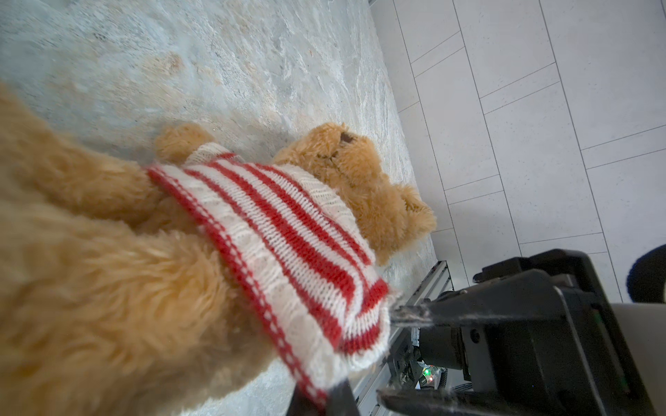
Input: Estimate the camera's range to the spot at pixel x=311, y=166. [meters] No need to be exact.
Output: about 0.17 meters
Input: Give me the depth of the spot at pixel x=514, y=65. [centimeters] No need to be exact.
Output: about 52 centimeters
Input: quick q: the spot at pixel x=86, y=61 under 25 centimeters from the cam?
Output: yes
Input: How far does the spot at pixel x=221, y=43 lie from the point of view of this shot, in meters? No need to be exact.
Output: about 0.23 meters
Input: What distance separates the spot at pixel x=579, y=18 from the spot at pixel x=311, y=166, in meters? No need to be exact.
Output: about 0.67 meters
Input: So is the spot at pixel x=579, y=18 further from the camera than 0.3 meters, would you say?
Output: yes
